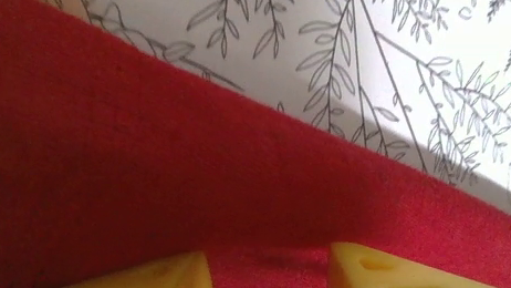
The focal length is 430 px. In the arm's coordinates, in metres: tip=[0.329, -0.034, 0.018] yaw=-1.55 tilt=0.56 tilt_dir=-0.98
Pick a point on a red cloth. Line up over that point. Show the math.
Red cloth: pixel (63, 158)
Going straight down, the gripper lands at: (257, 257)
Gap right in the image: about -0.038 m
Gap up in the image: about 0.029 m
Image right, in the arm's axes = (cos(yaw), sin(yaw)) = (cos(-1.55), sin(-1.55)) = (0.021, -1.000)
Image up, in the arm's axes = (-sin(yaw), cos(yaw)) = (1.000, 0.021)
Move = gap right * image right + gap up * image up = -0.038 * (0.021, -1.000) + 0.029 * (1.000, 0.021) = (0.028, 0.039) m
New position = tip + move = (0.329, -0.034) + (0.028, 0.039) = (0.357, 0.005) m
Distance to move = sqrt(0.028^2 + 0.039^2) = 0.048 m
Already lined up (within 0.02 m)? 0.048 >= 0.02, so no
